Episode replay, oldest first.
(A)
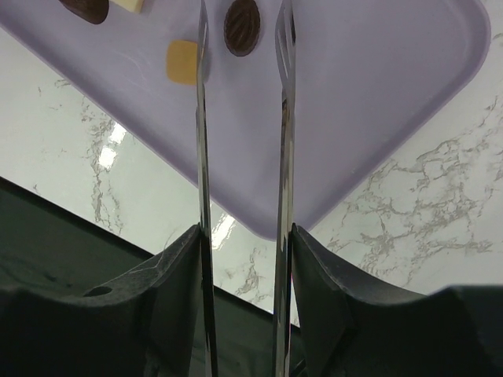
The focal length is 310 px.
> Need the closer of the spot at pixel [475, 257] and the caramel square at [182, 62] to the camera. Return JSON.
{"value": "caramel square at [182, 62]"}
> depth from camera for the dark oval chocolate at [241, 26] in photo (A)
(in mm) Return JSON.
{"value_mm": 198}
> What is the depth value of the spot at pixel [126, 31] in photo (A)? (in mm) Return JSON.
{"value_mm": 208}
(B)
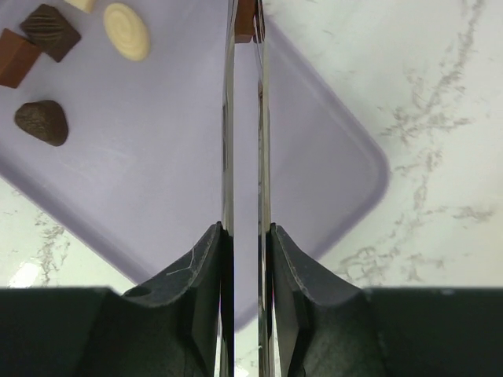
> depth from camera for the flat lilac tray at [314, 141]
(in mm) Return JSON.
{"value_mm": 251}
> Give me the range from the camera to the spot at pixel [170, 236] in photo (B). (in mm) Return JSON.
{"value_mm": 257}
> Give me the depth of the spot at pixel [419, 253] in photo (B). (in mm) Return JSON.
{"value_mm": 286}
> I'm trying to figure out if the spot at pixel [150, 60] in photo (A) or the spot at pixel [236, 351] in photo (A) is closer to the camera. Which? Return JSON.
{"value": "spot at pixel [150, 60] in photo (A)"}
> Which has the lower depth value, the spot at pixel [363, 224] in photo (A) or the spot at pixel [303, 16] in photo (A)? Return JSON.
{"value": "spot at pixel [303, 16] in photo (A)"}
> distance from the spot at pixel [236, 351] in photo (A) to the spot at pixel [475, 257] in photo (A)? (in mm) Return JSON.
{"value_mm": 241}
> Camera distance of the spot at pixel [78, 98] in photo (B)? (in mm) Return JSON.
{"value_mm": 227}
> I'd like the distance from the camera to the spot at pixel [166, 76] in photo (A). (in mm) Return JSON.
{"value_mm": 218}
